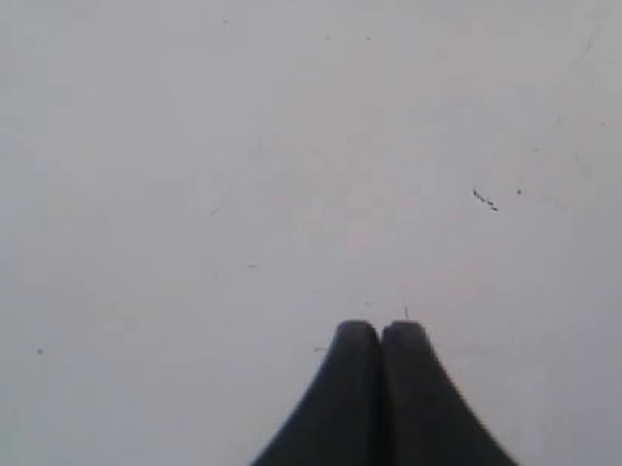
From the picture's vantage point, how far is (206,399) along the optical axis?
253mm

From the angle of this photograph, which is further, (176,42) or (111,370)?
(176,42)

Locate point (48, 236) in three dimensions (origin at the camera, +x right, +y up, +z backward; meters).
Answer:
(-0.099, -0.001, -0.301)

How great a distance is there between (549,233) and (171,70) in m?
0.196

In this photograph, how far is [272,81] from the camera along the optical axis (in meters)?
0.369

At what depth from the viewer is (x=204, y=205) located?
312 millimetres

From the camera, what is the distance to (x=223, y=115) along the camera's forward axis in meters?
0.350

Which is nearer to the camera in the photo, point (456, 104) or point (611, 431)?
point (611, 431)

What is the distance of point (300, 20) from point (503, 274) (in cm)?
19.2

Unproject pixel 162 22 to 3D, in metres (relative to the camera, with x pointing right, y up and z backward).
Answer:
(-0.078, 0.111, -0.403)

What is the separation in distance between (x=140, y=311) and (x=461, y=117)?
169 mm

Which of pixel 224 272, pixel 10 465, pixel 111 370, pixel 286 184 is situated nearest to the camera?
pixel 10 465

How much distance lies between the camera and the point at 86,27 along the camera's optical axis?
399 millimetres

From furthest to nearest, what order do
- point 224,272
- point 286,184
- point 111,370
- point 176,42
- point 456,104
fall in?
1. point 176,42
2. point 456,104
3. point 286,184
4. point 224,272
5. point 111,370

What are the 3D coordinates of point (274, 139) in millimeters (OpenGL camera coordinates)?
(-16, 42, -340)

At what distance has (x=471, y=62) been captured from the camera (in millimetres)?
380

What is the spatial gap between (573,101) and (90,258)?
0.229 m

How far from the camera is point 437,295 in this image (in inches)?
11.03

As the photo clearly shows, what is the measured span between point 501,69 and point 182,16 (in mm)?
170

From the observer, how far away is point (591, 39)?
1.295 ft

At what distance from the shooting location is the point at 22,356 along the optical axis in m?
0.265

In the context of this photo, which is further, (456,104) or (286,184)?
(456,104)

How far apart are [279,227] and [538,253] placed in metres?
0.102
